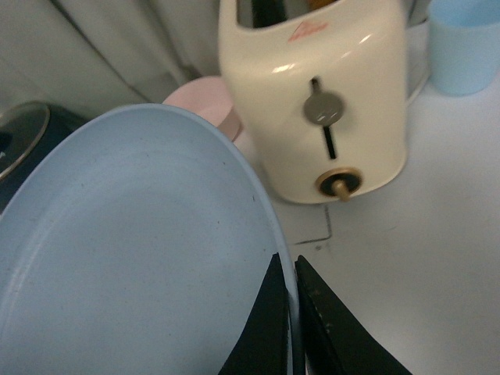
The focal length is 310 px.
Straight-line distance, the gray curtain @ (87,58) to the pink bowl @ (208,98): 16.3 centimetres.
